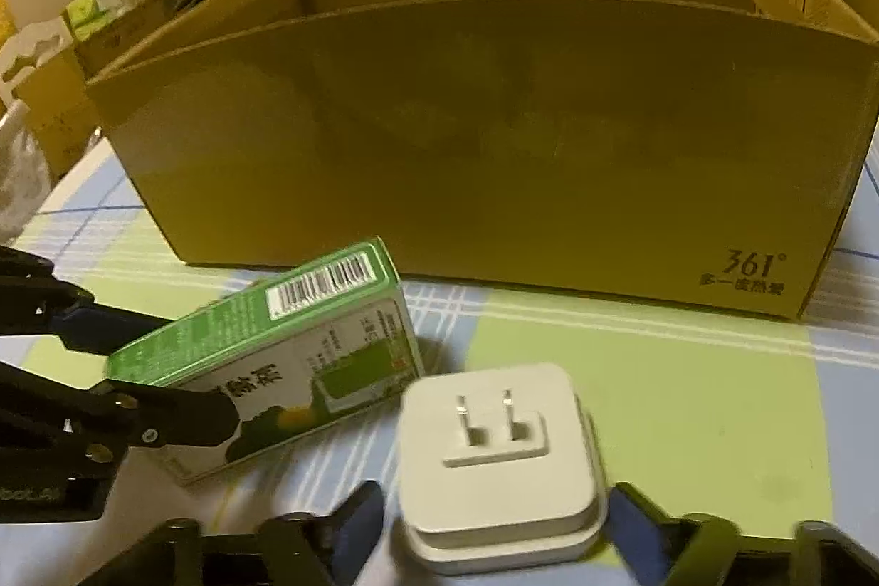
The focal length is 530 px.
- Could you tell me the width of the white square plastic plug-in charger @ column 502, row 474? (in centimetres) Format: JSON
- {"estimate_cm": 5.8}
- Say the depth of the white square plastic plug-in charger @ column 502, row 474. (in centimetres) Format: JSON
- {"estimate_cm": 15.0}
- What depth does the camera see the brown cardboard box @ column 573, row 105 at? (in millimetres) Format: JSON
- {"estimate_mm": 155}
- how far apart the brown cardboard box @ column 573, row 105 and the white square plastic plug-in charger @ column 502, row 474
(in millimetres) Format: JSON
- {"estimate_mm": 117}
